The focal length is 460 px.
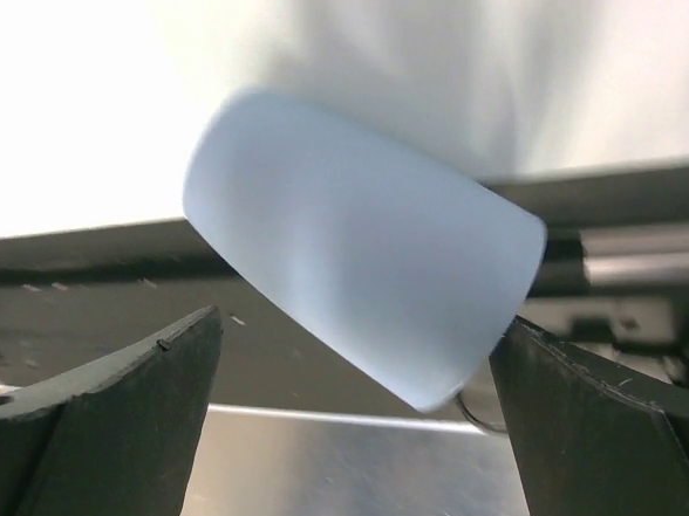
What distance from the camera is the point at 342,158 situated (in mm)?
130

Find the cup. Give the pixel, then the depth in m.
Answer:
[352, 291], 0.130 m

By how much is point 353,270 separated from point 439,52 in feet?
0.256

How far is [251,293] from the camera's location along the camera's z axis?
0.252 m

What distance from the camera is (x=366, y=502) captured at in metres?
0.373

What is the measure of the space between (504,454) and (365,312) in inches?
7.96

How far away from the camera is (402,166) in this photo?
132 millimetres

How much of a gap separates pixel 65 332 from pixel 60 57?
22.1 cm

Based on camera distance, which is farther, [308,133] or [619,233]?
[619,233]

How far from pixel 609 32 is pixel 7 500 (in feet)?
0.562

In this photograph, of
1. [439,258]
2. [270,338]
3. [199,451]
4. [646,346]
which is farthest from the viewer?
[199,451]

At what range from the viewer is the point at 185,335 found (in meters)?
0.121

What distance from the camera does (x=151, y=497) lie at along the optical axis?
10.1 cm

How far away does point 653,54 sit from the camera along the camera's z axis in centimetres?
13.0

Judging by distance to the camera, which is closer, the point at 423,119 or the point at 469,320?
the point at 469,320

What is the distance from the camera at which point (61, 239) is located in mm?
279

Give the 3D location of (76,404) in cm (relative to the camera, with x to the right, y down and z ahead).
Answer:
(-4.4, 2.4, 7.6)

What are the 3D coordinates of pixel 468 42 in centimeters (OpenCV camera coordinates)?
(3.9, -6.8, 14.3)
